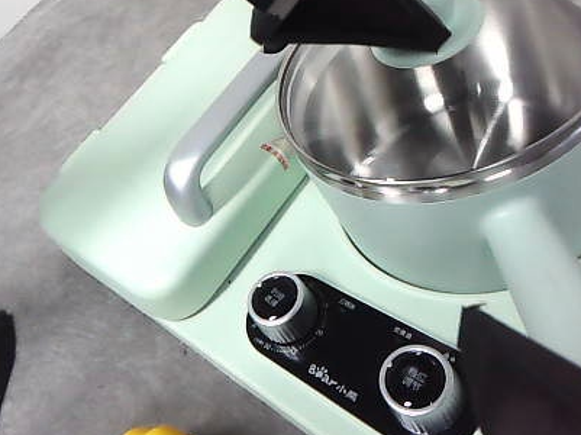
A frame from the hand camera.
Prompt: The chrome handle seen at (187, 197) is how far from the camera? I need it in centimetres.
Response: 37.2 cm

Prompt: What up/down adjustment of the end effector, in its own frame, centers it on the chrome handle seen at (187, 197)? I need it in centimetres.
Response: 7.6 cm down

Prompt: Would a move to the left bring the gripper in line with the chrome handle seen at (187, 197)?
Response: yes

